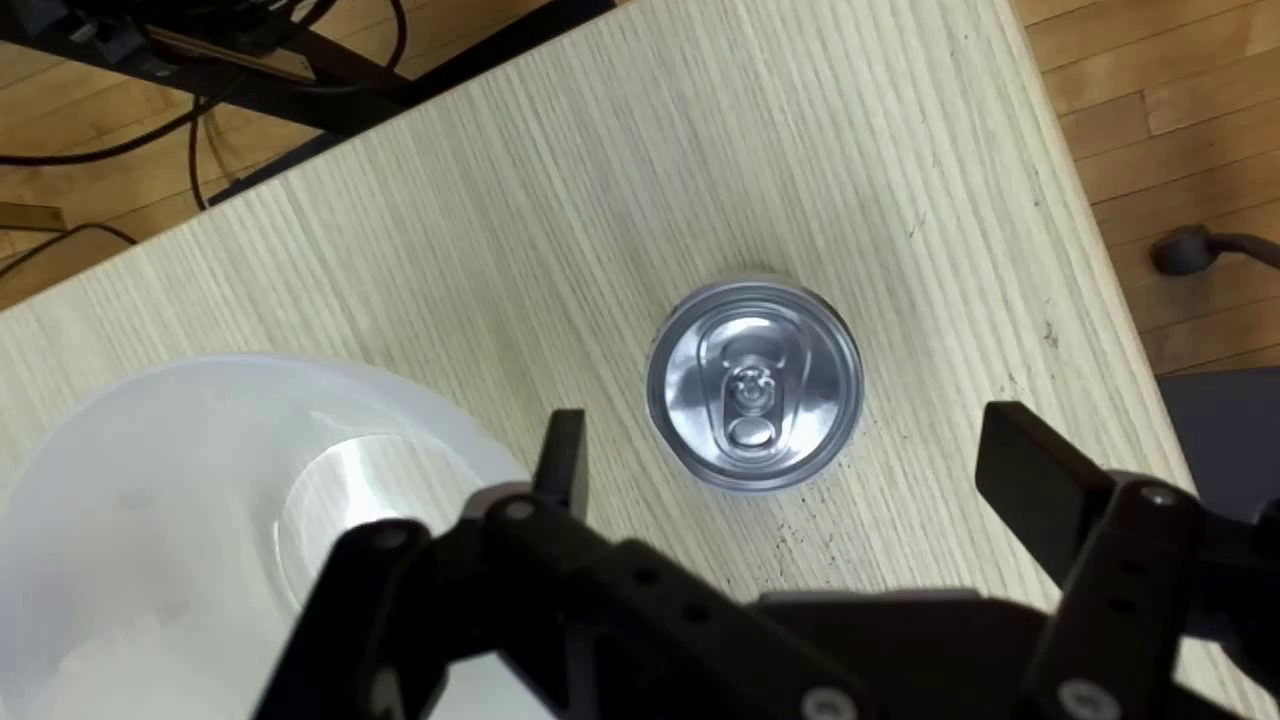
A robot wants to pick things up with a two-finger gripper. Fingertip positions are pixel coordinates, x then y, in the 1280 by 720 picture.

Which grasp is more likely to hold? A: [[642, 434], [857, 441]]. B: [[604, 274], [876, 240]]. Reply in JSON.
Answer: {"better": "A", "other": "slips"}

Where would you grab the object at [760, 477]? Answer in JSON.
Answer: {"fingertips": [[618, 383], [886, 355]]}

